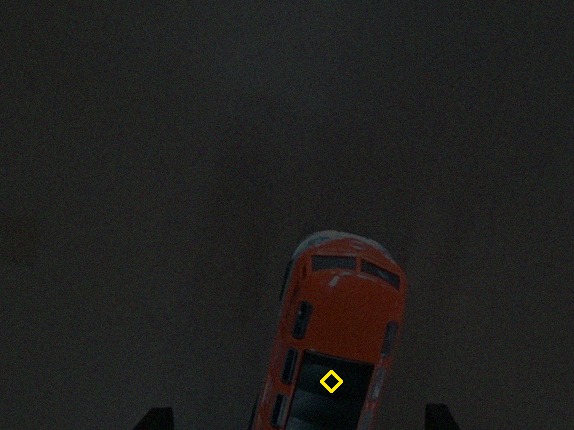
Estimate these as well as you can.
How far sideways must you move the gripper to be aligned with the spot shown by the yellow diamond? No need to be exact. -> 1 centimeter right
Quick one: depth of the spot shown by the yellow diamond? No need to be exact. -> 16 centimeters
